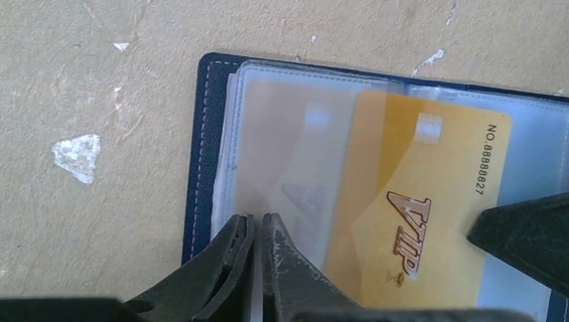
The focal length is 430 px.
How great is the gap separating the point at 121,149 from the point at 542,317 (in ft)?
0.577

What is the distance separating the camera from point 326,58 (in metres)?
0.162

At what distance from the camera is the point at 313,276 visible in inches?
3.56

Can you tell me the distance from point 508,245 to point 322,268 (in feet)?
0.204

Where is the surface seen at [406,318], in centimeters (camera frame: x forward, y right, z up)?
(3.3, 0.9, -1.2)

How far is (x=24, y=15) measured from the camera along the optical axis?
0.477ft

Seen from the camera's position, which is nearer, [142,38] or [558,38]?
[142,38]

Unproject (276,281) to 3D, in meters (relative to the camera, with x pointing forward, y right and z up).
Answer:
(0.087, -0.002, -0.024)

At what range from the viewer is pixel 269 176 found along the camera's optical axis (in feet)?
0.511

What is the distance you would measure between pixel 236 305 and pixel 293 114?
0.080 m

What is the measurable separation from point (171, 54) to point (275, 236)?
78mm

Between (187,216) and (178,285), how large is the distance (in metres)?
0.076

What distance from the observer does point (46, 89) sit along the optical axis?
14.8 cm

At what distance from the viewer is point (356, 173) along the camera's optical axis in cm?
15.6

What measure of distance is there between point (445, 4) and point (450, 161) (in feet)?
0.205

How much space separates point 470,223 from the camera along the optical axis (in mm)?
156

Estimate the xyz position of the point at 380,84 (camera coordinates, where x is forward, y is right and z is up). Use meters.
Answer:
(0.159, 0.035, 0.028)

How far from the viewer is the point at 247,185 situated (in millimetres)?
156

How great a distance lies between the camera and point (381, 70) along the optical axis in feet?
0.541

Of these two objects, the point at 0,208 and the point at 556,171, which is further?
the point at 556,171
